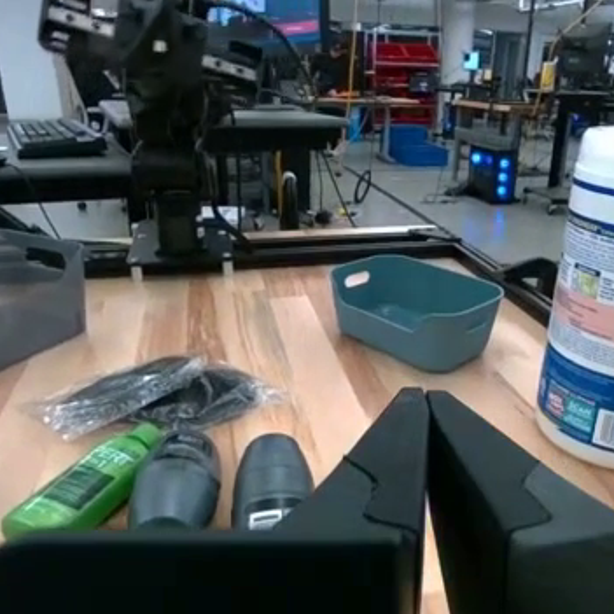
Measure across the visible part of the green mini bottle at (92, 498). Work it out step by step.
True size ≈ 3.5 cm
Opposite edges: (70, 468), (107, 517)
Apparent size = √((107 − 70)² + (517 − 468)²) = 61 px
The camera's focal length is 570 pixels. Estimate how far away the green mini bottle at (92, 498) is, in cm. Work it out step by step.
Depth = focal length × true size ÷ apparent size = 570 × 3.5 ÷ 61 = 32.7 cm
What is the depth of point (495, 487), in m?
0.068
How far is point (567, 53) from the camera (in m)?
4.735
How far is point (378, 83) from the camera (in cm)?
534.4
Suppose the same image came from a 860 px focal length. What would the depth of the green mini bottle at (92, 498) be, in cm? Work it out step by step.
Depth = focal length × true size ÷ apparent size = 860 × 3.5 ÷ 61 = 49.3 cm
